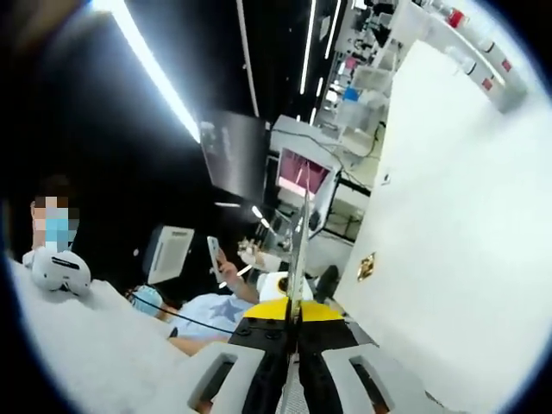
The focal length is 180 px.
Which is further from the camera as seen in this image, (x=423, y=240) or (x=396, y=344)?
(x=423, y=240)

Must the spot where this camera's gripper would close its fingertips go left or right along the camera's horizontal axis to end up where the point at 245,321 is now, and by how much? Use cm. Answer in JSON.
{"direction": "left", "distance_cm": 3.2}

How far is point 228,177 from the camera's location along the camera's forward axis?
959 millimetres

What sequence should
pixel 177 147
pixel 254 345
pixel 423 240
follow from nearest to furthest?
pixel 254 345 < pixel 423 240 < pixel 177 147

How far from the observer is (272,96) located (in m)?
3.728

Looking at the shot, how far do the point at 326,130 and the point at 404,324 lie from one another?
410.1 centimetres

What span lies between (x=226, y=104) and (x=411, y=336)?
3.416 metres

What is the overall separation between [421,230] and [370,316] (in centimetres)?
18.7

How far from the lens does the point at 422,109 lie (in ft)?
1.105

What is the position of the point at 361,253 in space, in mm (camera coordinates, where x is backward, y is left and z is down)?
(-473, -206, 103)

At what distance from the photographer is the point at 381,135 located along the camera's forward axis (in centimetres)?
239.2

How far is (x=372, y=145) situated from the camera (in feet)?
9.648

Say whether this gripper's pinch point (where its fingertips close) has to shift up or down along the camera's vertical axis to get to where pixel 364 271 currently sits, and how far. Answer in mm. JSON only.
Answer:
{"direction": "down", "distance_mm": 81}

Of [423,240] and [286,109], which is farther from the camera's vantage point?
[286,109]

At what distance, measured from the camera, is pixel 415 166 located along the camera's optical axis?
0.337 meters

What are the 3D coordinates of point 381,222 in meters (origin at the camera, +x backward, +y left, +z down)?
(-0.429, -0.243, 0.015)

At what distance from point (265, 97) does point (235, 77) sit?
1370 mm

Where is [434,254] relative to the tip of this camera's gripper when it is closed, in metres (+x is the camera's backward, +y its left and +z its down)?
(-0.072, -0.203, 0.001)

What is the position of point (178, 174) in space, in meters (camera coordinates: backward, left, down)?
(-2.311, 1.618, -0.619)

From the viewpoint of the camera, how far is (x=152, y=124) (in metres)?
1.461

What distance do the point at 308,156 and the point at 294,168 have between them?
120 mm

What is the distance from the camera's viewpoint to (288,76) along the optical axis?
11.998 feet

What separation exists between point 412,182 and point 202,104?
2830mm

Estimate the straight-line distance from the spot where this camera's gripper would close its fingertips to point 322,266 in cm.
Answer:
178.1

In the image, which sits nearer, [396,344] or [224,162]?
[396,344]

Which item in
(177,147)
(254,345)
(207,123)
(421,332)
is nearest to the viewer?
(254,345)

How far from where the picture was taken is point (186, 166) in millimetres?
2397
